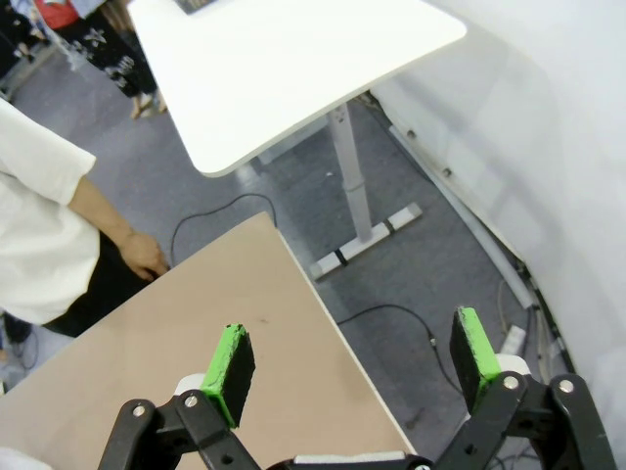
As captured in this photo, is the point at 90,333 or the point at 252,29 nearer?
the point at 90,333

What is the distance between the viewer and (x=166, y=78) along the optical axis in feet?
1.987

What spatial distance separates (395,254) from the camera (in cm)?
128.4

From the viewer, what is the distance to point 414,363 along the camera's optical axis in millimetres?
1116

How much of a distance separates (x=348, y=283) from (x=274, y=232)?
871 mm

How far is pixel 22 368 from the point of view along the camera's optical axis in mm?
1467

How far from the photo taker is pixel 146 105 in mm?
2061

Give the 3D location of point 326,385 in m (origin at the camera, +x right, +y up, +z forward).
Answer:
(0.008, -0.145, 0.342)

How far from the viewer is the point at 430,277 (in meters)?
1.225

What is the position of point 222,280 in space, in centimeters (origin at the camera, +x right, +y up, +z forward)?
(-11.5, -4.6, 41.5)

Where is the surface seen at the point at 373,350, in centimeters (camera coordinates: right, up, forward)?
(18.7, -36.6, 115.9)

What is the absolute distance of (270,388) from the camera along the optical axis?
349mm

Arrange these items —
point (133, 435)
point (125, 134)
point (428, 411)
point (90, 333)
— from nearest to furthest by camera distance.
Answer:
point (133, 435)
point (90, 333)
point (428, 411)
point (125, 134)

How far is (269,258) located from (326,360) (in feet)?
0.455

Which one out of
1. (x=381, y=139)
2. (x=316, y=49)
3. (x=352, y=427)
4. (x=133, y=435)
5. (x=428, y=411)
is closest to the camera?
(x=133, y=435)

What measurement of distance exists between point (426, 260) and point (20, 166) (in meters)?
1.220

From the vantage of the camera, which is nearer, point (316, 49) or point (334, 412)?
point (334, 412)

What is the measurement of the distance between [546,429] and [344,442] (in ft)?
0.918

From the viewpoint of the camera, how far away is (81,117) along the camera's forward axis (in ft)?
7.429

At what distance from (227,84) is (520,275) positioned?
1089 millimetres

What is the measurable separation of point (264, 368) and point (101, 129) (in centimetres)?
249.4

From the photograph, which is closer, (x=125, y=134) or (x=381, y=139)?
(x=381, y=139)

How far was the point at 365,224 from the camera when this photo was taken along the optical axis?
1.153m
